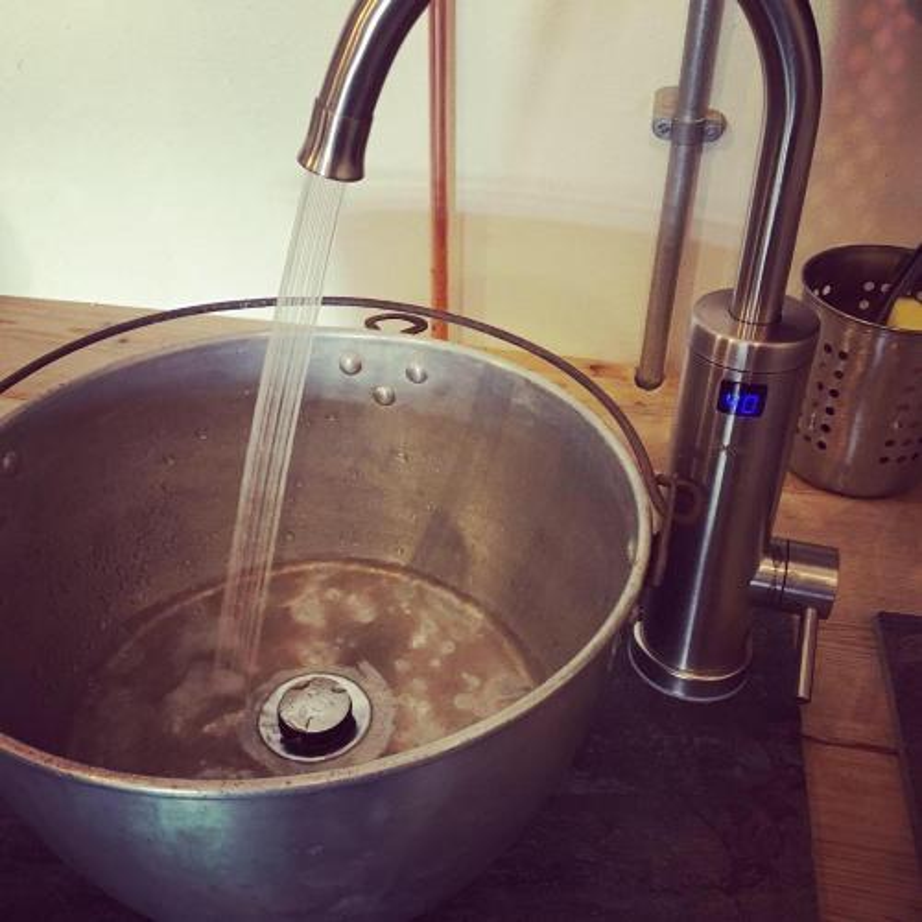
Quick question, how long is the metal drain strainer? About 3.2 inches.
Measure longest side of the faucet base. About 2.5 inches.
